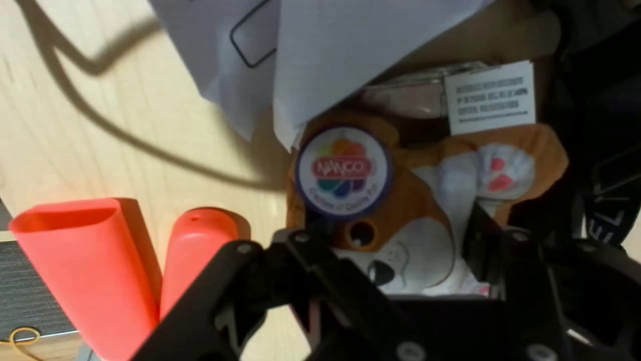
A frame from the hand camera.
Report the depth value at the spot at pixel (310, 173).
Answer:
0.141 metres.
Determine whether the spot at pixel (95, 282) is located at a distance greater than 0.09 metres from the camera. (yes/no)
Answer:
Yes.
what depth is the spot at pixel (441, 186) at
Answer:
0.142 metres.
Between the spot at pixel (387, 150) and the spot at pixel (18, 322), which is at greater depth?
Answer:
The spot at pixel (18, 322).
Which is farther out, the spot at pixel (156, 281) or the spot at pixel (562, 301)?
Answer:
The spot at pixel (156, 281).
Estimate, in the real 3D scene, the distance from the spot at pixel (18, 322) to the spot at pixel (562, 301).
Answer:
1.656 metres.
